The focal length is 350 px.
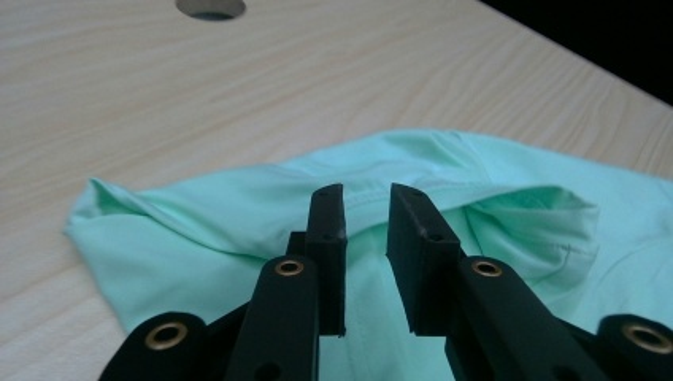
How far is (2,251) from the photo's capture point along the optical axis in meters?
0.124

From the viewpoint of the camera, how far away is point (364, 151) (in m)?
0.185

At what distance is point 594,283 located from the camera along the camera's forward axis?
162 mm

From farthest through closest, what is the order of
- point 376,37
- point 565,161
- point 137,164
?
point 376,37
point 565,161
point 137,164

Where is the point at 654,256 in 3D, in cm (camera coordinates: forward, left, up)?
(18.1, -16.8, -3.5)

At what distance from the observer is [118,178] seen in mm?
150

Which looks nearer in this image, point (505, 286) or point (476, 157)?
point (505, 286)

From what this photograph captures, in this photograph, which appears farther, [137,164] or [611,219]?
[611,219]

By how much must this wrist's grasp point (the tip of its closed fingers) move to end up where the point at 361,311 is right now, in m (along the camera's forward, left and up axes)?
(0.021, 0.000, -0.040)

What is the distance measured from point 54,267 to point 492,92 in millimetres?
268

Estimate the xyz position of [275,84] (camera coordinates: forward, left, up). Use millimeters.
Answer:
(209, 37, 64)

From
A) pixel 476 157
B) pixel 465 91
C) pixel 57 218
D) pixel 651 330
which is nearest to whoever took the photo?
pixel 651 330

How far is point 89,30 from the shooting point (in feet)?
0.686

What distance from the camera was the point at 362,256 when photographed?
14.1 centimetres

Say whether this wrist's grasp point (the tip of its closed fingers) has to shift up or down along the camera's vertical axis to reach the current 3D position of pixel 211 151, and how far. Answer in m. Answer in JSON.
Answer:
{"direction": "up", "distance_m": 0.027}

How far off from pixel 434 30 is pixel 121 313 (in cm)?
29.4

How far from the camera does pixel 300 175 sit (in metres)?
0.166

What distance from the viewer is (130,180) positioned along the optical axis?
151 millimetres

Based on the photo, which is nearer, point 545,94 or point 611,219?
point 611,219

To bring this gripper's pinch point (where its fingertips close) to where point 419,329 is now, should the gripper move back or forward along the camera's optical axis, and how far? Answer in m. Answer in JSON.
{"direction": "back", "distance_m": 0.035}

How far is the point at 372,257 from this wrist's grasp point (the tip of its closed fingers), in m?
0.035

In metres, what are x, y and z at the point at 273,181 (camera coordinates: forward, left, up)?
(0.158, 0.029, 0.004)

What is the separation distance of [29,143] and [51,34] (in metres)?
0.090

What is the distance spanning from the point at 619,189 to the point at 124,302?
10.28 inches

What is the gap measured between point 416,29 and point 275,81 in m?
0.147

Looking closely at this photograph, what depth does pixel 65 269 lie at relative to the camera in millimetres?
124

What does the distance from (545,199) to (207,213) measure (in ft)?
0.463
